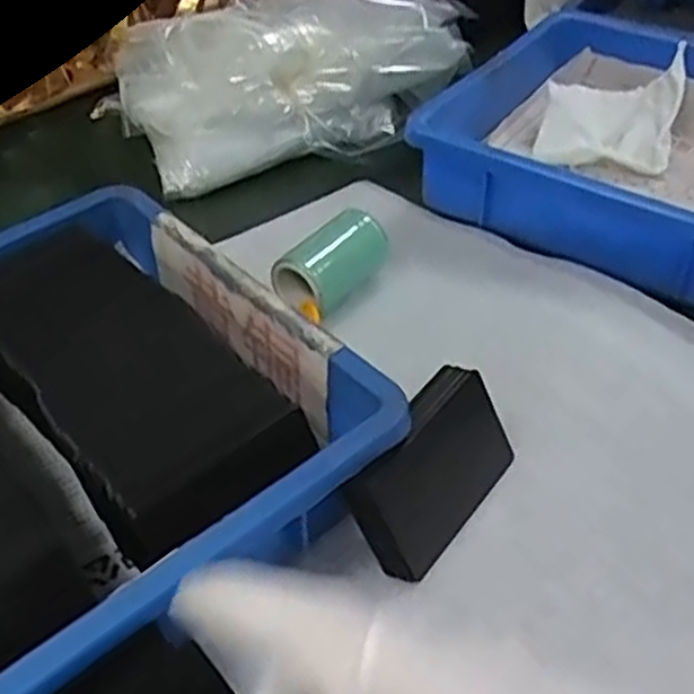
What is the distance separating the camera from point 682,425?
0.402m

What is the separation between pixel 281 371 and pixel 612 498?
16.8 cm

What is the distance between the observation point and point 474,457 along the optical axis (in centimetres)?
37.2

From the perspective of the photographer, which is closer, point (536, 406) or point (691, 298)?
point (536, 406)

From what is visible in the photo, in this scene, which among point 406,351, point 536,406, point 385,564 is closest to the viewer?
point 385,564

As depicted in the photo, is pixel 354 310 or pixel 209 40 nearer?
pixel 354 310

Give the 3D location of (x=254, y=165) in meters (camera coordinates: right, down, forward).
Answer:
(-0.064, -0.127, 0.558)

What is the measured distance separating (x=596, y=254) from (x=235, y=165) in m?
0.247

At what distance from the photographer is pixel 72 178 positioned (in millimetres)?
589

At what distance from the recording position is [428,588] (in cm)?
34.4

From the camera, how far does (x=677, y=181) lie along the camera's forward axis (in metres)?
0.559

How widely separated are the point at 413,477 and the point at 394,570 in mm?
40

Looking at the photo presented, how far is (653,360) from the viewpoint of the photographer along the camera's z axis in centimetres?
42.4

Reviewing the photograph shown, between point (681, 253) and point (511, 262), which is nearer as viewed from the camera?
point (681, 253)

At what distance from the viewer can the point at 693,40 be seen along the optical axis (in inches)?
22.78

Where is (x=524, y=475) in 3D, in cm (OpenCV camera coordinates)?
(8.5, 6.2, 38.8)

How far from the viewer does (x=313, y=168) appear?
0.585 meters

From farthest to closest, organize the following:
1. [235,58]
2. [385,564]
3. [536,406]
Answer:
1. [235,58]
2. [536,406]
3. [385,564]

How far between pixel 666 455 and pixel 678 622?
87 millimetres

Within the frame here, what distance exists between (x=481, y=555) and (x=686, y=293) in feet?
0.684

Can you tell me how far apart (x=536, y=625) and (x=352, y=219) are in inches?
9.56

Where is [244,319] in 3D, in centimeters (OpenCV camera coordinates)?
(-5.2, -1.4, 40.3)

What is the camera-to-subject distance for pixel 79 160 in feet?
1.958
